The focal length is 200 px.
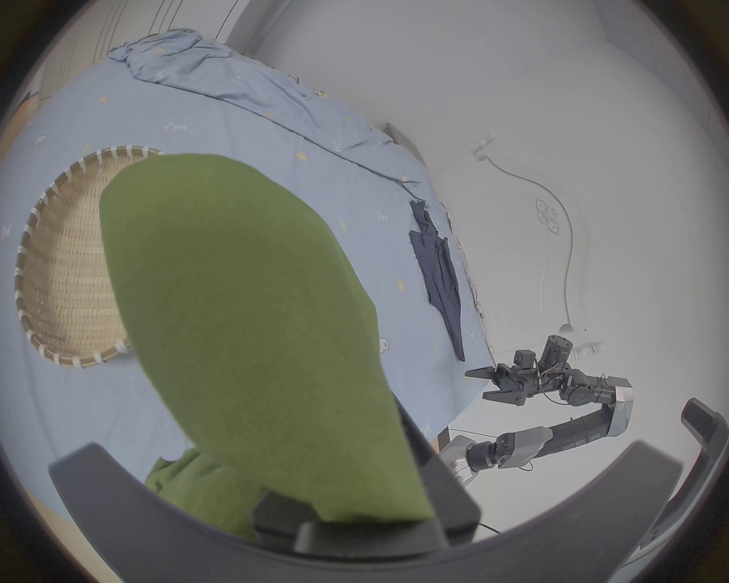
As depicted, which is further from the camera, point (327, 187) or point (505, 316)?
point (505, 316)

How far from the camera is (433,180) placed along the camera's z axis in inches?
52.25

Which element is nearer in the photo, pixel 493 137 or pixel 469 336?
pixel 469 336

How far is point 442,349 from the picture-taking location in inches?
23.69

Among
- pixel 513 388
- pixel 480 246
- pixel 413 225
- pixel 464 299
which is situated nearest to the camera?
pixel 513 388

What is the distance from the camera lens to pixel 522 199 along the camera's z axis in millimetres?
860

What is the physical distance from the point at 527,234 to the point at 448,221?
497 mm

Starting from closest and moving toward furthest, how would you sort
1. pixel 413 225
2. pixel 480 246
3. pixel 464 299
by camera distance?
pixel 413 225
pixel 464 299
pixel 480 246

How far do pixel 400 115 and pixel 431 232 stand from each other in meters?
1.271

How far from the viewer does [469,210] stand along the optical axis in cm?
111.4

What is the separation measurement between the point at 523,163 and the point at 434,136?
832 millimetres

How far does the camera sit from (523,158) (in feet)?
2.759

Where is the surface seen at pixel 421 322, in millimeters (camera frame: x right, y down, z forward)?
(170, 93, 567)

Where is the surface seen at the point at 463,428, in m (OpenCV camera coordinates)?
(0.629, 0.869, 1.008)

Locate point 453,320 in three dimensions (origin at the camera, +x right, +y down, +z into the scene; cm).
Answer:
(33.5, 11.0, 69.5)

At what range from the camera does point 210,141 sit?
283 mm

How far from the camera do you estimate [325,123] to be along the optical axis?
529 millimetres

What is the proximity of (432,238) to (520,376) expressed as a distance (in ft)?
2.102

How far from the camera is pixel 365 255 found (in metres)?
0.495

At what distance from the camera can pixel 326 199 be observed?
1.535ft

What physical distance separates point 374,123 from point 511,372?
1.844 meters

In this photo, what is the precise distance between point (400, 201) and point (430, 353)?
2.012 feet

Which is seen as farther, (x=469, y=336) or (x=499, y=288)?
(x=499, y=288)
